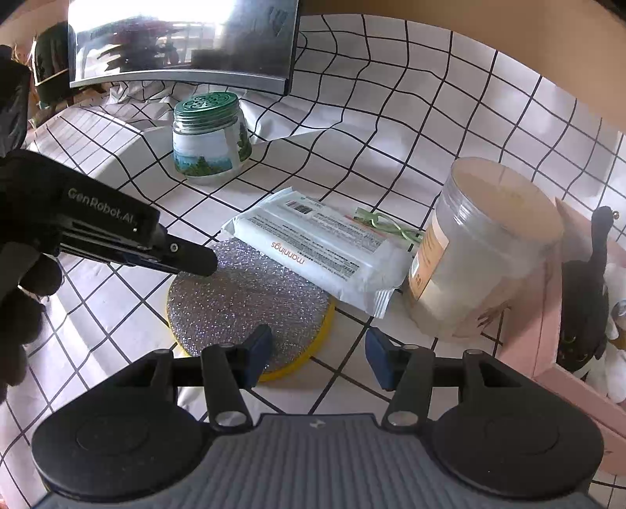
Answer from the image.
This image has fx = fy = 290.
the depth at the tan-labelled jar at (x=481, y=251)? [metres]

approximately 0.125 metres

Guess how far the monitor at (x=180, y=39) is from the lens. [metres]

approximately 0.246 metres

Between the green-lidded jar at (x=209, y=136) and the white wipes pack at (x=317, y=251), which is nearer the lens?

the white wipes pack

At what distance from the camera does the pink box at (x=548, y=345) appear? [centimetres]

approximately 11.3 centimetres

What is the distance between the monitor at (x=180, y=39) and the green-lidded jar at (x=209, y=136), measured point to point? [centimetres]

approximately 17.5 centimetres

